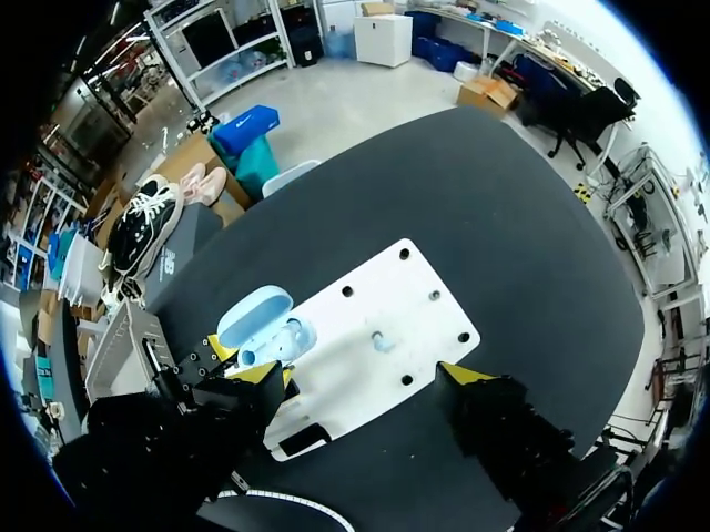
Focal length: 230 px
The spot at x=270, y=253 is zero inches above the tabletop.
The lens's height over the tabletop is eleven inches.
